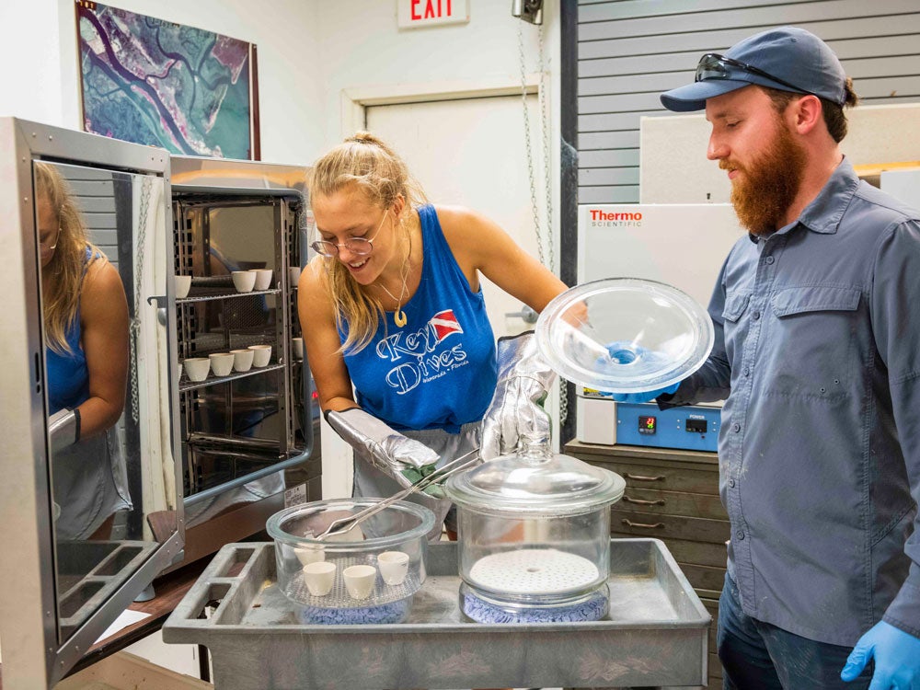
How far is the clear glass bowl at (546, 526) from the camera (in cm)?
139.5
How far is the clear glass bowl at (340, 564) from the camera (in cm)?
135.2
